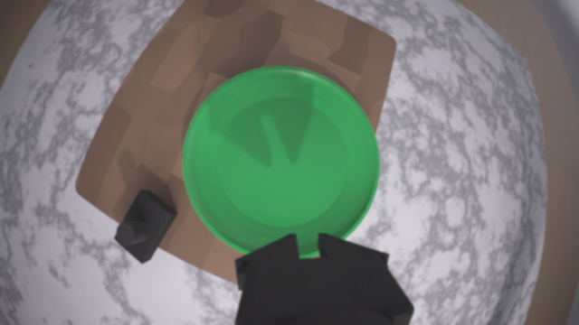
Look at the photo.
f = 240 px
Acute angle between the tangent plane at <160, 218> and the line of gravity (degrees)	90°
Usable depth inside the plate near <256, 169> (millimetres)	14 millimeters
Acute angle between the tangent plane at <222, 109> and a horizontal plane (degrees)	24°
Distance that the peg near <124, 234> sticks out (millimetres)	29 millimeters
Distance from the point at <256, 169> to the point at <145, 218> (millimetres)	118 millimeters
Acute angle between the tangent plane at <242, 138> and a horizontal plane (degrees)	0°
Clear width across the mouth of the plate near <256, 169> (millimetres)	186 millimeters
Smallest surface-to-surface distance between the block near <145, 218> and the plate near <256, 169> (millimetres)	21 millimeters
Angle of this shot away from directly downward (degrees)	12°
